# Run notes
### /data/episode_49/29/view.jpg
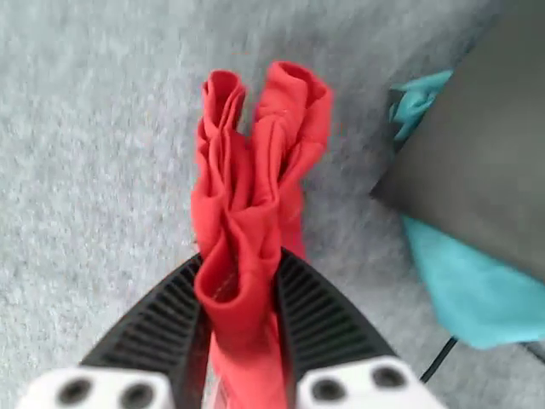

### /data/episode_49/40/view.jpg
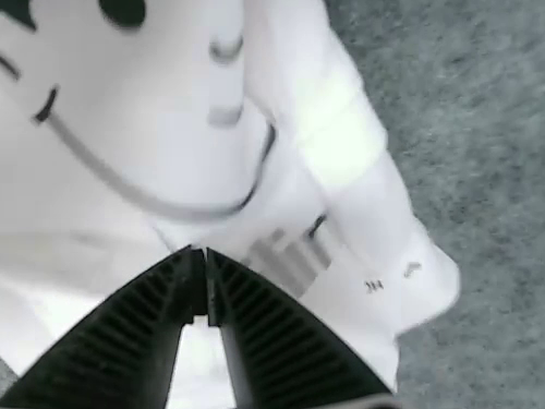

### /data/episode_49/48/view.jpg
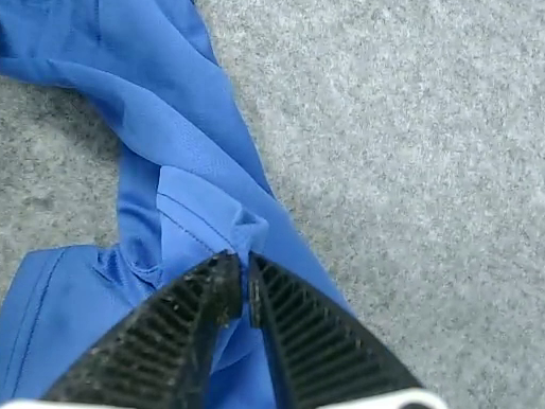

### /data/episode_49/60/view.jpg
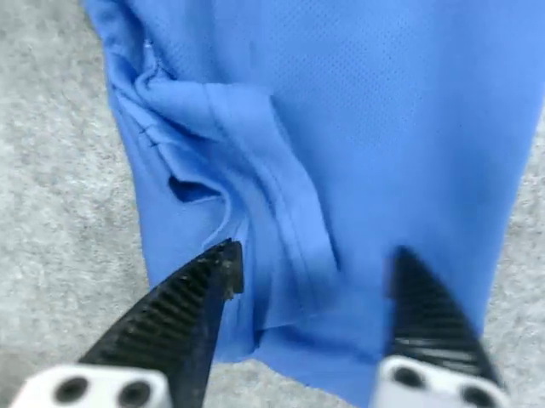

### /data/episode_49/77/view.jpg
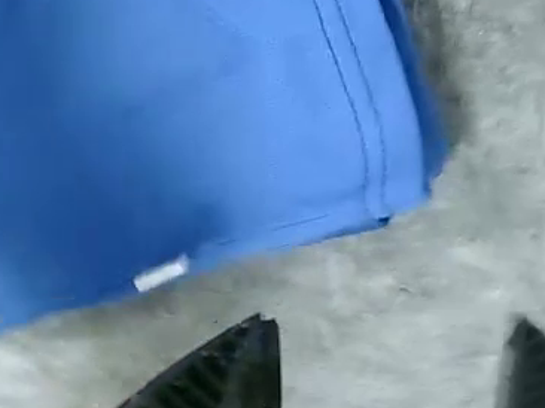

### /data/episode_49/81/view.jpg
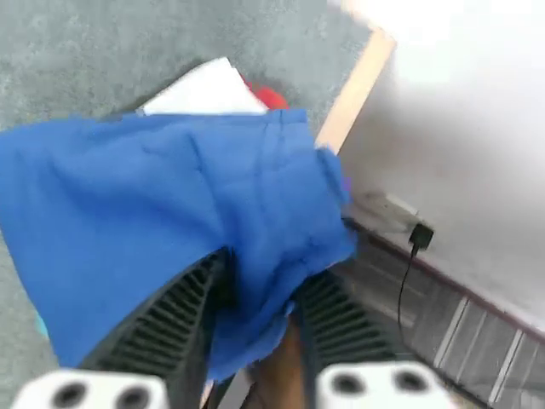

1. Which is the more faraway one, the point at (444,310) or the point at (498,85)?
The point at (444,310).
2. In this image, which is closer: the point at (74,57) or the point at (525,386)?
The point at (74,57).
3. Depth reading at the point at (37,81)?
Approximately 28.3 cm.
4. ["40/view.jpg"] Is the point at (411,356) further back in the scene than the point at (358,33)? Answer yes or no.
Yes.
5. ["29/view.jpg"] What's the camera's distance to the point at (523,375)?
Approximately 23.8 cm.
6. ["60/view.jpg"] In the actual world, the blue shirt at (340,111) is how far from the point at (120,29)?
Approximately 7.9 cm.
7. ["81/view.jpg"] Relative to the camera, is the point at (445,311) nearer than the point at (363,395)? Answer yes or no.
No.
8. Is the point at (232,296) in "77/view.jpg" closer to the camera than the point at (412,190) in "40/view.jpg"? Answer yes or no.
No.
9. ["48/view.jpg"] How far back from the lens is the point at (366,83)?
Approximately 25.9 cm.
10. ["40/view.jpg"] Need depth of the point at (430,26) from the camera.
Approximately 13.7 cm.
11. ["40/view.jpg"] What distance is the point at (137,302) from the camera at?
Approximately 10.7 cm.
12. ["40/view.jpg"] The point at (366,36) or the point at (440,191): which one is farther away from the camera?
The point at (440,191).
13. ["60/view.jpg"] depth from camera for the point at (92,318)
Approximately 19.8 cm.
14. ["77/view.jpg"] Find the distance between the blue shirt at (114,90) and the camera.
Approximately 21.8 cm.
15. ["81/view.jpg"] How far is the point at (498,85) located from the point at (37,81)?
Approximately 44.4 cm.
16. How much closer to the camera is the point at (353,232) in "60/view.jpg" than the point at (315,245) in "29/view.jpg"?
9.9 cm.
